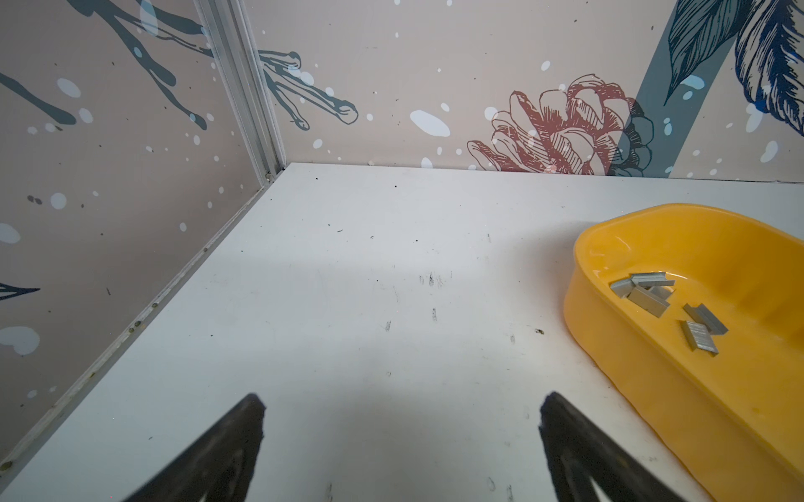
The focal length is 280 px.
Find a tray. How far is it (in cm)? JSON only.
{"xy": [609, 361], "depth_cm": 18.3}
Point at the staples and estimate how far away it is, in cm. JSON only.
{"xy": [666, 304], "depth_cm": 22.4}
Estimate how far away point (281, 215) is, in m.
0.350
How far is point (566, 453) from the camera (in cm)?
8.0
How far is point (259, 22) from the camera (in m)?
0.386
